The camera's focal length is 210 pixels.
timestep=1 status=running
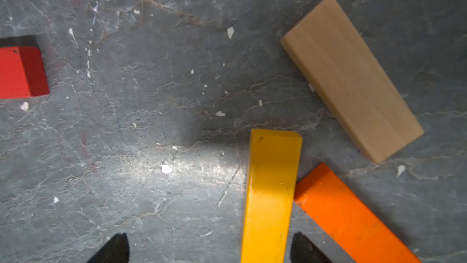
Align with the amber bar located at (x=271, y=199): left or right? Right
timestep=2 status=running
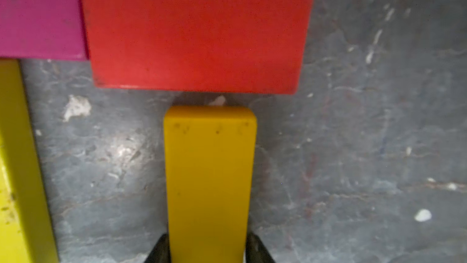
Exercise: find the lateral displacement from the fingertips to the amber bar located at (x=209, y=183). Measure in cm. 0.3 centimetres to the left
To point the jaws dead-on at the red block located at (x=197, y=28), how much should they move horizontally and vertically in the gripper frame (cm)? 0.6 centimetres to the left and 8.5 centimetres up
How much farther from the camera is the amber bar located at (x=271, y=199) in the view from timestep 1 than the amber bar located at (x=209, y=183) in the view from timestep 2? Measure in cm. 6.1 centimetres
